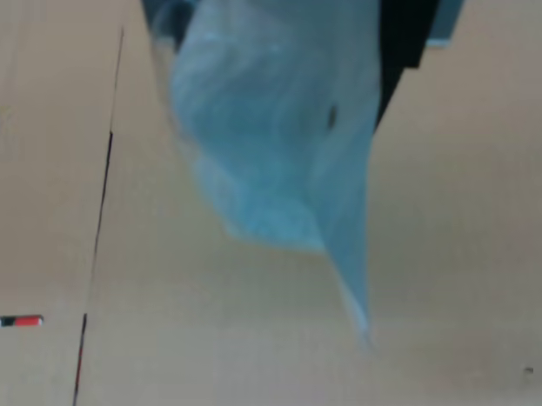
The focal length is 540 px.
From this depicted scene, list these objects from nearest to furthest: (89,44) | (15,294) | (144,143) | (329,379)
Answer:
(329,379)
(15,294)
(144,143)
(89,44)

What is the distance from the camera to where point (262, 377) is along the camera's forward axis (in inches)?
9.98

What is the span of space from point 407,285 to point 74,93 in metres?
0.23

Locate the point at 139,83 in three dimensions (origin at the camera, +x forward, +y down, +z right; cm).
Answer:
(33.9, -7.5, -8.2)

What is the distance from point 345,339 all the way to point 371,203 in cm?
7.4

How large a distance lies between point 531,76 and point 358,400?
20.6 cm

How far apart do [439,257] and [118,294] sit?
0.538 ft

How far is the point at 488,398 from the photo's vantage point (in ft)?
0.79

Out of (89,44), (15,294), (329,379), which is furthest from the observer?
(89,44)

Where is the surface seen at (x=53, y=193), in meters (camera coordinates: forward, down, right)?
(0.310, -0.005, -0.124)

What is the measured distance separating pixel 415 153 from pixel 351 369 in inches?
4.80

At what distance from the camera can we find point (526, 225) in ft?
0.89

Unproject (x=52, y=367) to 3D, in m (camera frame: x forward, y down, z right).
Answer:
(0.265, 0.080, -0.107)

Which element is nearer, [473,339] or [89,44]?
[473,339]

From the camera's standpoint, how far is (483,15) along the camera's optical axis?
33.4 centimetres

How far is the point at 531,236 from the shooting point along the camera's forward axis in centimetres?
26.9

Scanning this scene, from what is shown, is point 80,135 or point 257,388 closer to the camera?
point 257,388

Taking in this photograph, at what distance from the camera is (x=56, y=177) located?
31.4 centimetres

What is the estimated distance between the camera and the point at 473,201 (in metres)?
0.28

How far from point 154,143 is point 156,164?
0.01 metres

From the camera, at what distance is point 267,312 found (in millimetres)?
267

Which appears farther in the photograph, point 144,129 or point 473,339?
point 144,129

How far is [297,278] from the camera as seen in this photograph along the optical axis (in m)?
0.27
